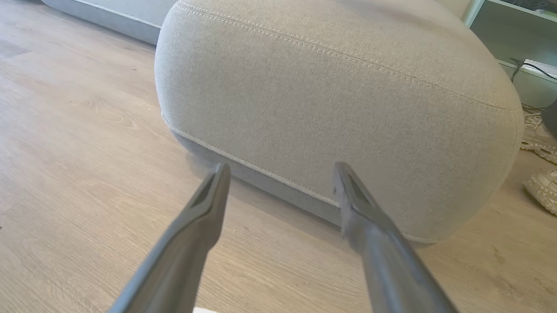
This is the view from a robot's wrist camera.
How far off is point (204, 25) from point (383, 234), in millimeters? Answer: 402mm
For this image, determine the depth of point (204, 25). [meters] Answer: 0.38m
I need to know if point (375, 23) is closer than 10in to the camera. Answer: no
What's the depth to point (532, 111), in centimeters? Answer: 128cm
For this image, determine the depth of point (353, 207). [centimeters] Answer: 8cm
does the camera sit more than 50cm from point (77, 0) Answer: yes
